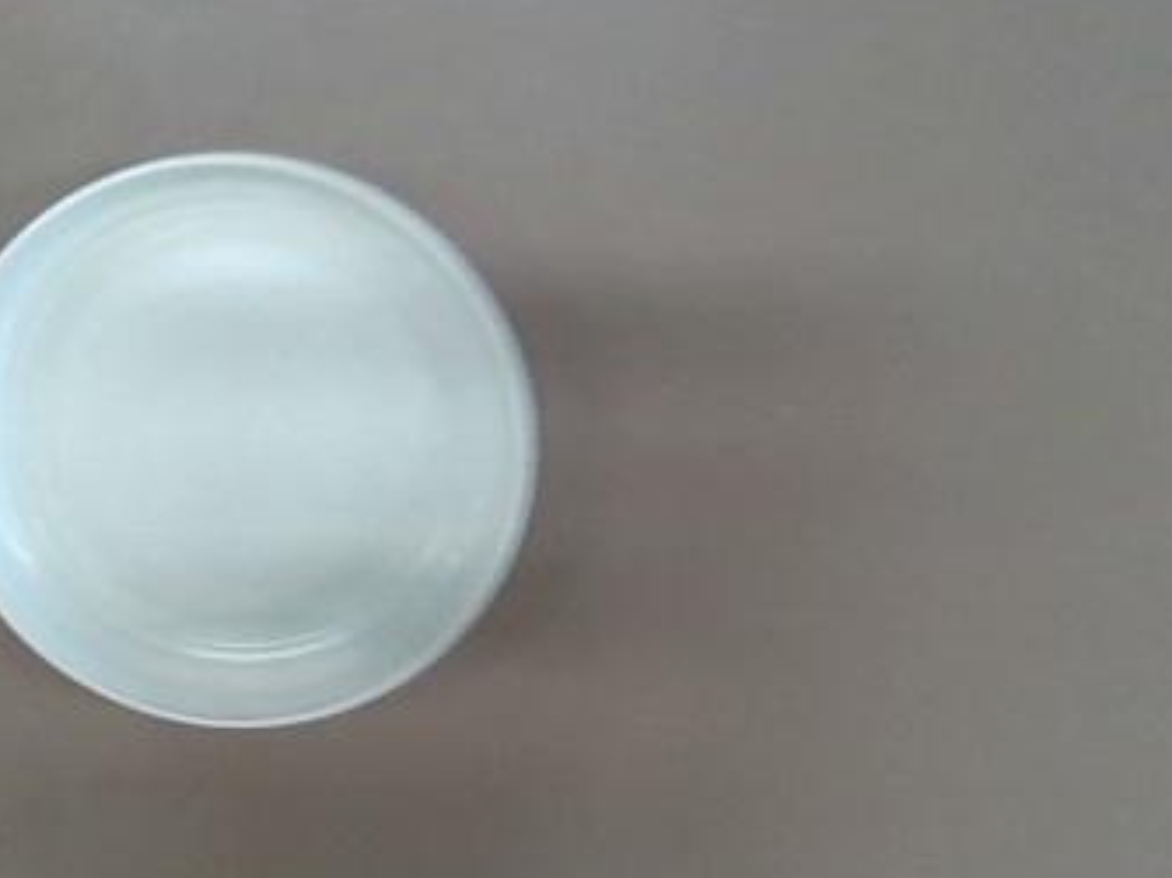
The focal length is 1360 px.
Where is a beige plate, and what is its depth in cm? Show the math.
Location: (239, 439)
Edges: (234, 155), (234, 729)
Span in pixels = 729 - 155 = 574 px
True span ≈ 19.9 cm
Distance from the camera = focal length * true span / span in pixels = 1360 * 19.9 / 574 = 47.1 cm
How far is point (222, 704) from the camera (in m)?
0.487
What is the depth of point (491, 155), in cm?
44.6
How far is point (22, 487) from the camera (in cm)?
47.5
